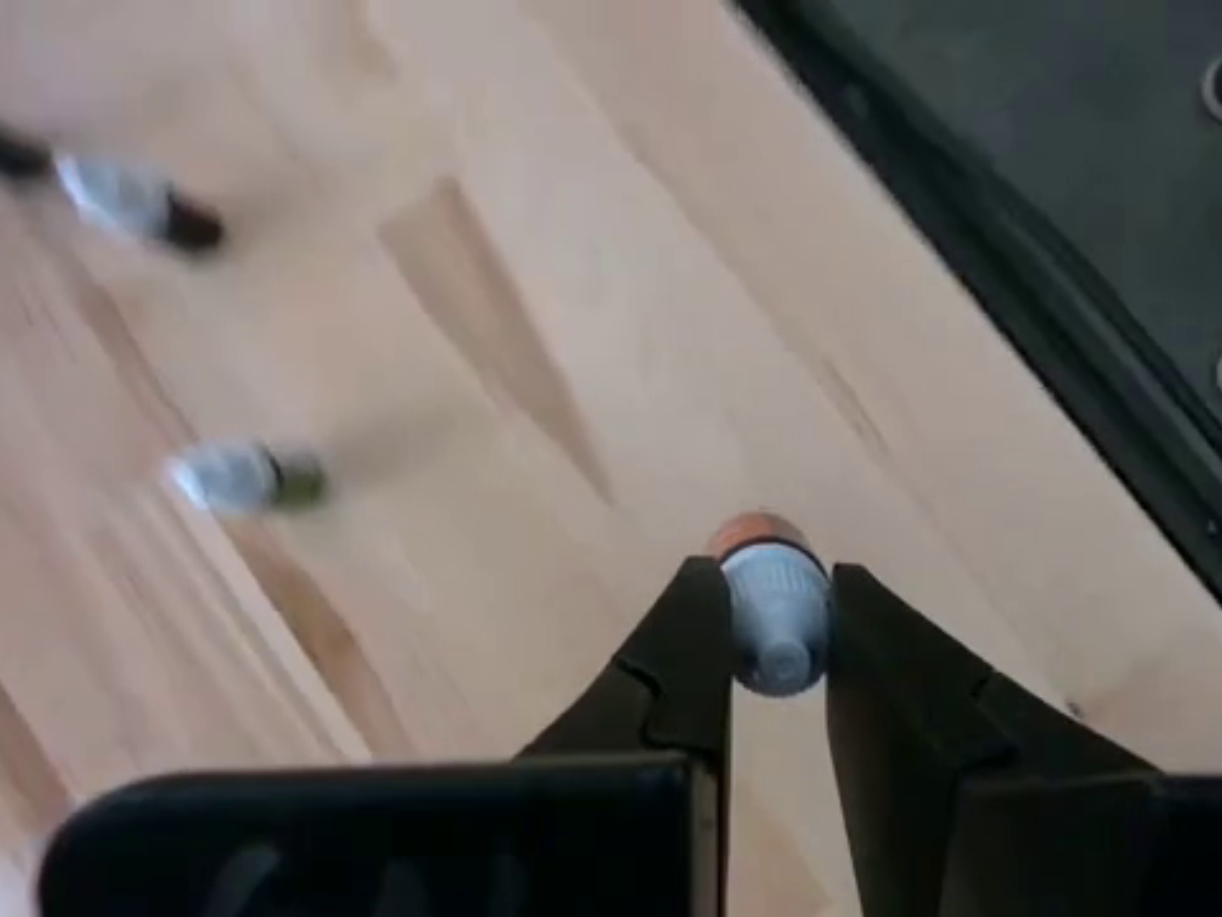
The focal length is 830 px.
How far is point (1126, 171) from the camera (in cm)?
105.4
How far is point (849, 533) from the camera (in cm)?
25.0
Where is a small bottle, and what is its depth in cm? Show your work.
Pixel: (120, 194)
Edges: (128, 236), (147, 175)
Size in the image = √((147 - 128)² + (236 - 175)²) = 64 px
Physical size ≈ 1.8 cm
Depth = focal length × physical size / size in the image = 830 × 1.8 / 64 = 23.3 cm
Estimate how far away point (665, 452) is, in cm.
25.7
